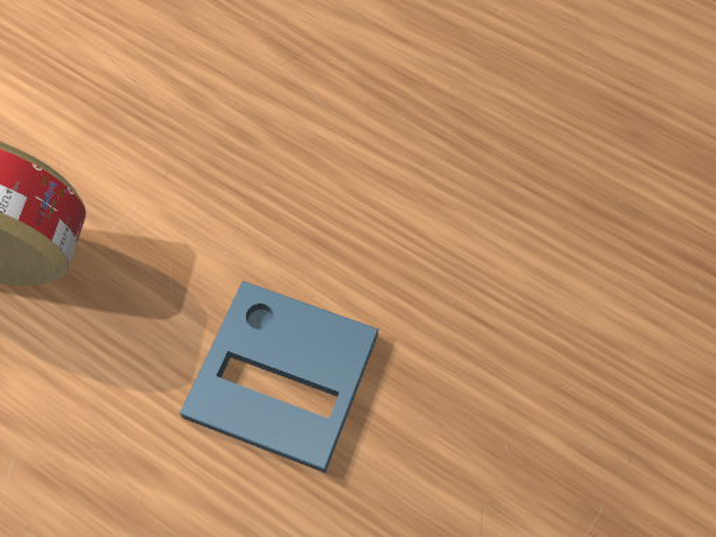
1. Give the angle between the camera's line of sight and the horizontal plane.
66°
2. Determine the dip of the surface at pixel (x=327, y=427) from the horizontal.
0°
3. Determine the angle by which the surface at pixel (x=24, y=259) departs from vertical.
0°
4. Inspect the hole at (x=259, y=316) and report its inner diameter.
1.3 cm
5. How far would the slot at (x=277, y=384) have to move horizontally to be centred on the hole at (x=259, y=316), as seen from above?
3.3 cm
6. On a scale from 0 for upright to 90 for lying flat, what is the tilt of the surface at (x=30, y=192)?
37°
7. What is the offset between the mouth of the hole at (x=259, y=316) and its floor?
0.8 cm
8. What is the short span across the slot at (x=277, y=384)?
1.3 cm
